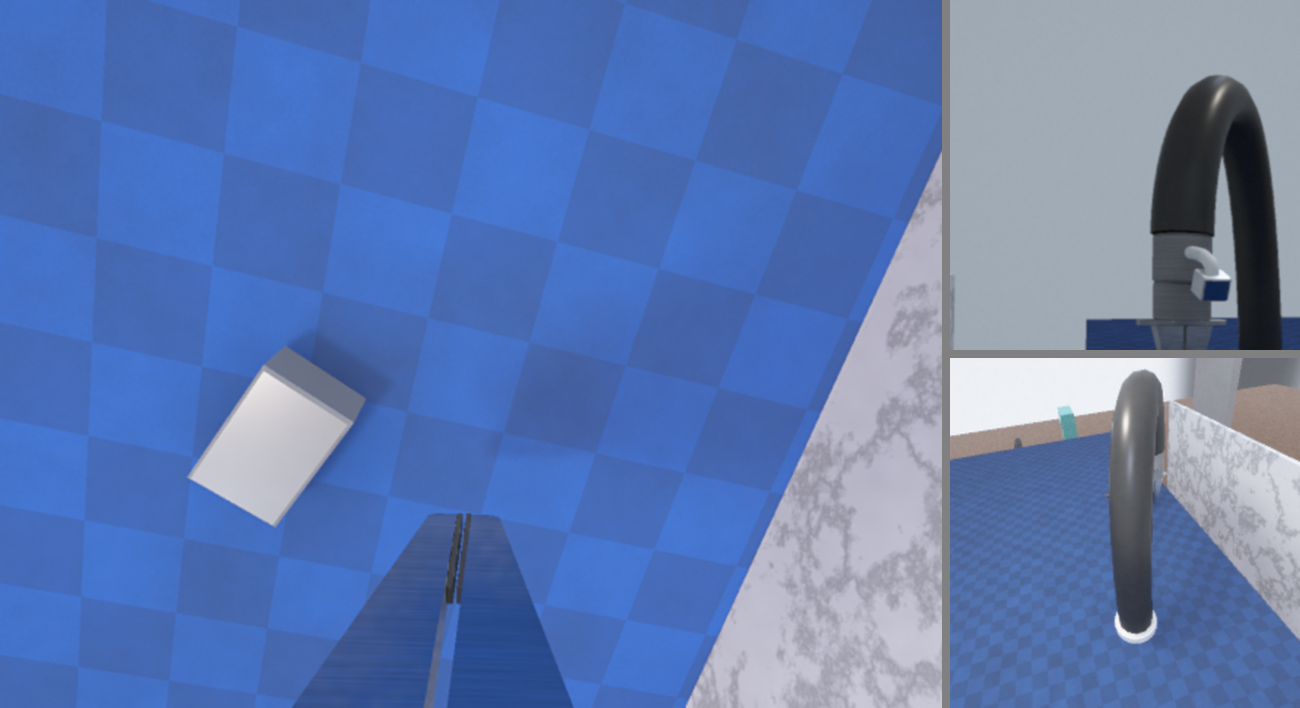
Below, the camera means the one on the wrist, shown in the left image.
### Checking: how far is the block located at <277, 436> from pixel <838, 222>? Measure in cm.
17

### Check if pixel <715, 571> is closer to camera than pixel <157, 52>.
nope

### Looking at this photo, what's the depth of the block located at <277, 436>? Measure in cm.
16

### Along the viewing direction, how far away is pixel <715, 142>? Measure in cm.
15

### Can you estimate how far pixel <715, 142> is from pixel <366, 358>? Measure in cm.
12

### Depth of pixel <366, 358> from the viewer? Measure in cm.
17

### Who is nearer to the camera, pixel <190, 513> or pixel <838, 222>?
pixel <838, 222>

